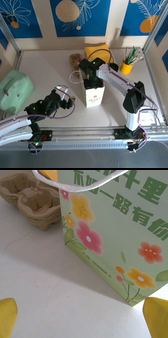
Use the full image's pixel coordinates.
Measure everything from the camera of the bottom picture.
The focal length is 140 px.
I want to know how far the table at (17,275) is from the camera. -> The camera is 11.5 inches from the table at (17,275).
Distance from camera: which is greater, the bag at (122,233) or the cup carrier at (31,201)? -> Farther: the cup carrier
How much farther than the spot at pixel (119,230) is the spot at pixel (66,295) from the camera? -> Roughly 3.9 inches.
need distance the table at (17,275) to the spot at pixel (120,269) -> It comes to 8.4 inches.
Compared with the spot at pixel (120,269), is the spot at pixel (26,295) closer to the camera? Reply YES or NO. -> NO
camera to the spot at pixel (75,278) distance pls -> Close to 11.7 inches.
Need depth of the spot at pixel (87,330) from the camera. -> Approximately 9.6 inches.
Depth estimate for the spot at pixel (17,205), please. -> It's 14.5 inches away.
